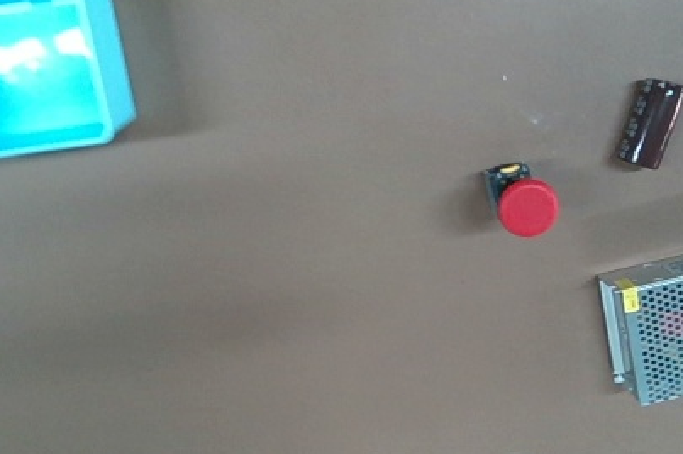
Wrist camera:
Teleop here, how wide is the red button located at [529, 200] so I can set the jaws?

3.9 centimetres.

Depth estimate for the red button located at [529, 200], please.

42.4 centimetres.

